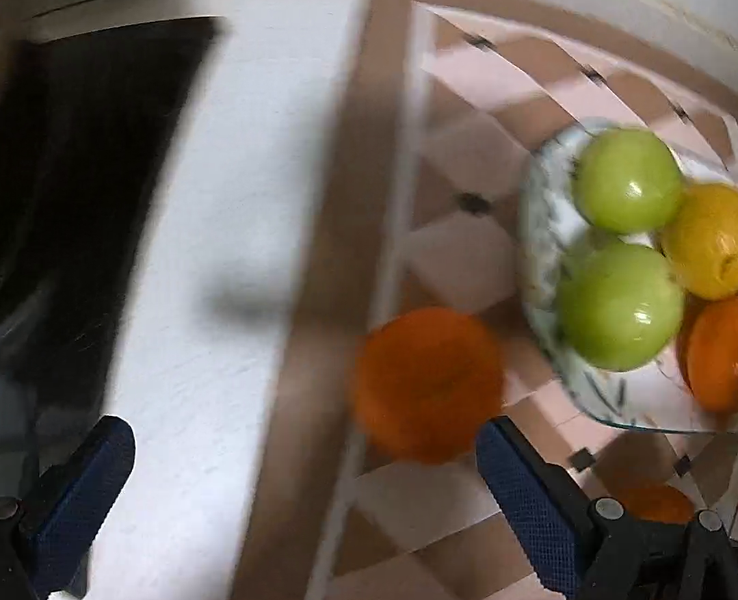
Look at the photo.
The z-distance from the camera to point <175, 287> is 19.9 centimeters.
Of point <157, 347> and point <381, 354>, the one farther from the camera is point <157, 347>.
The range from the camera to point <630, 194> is 15.6 centimeters.
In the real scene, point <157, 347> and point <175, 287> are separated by 3.3 centimeters, point to point.
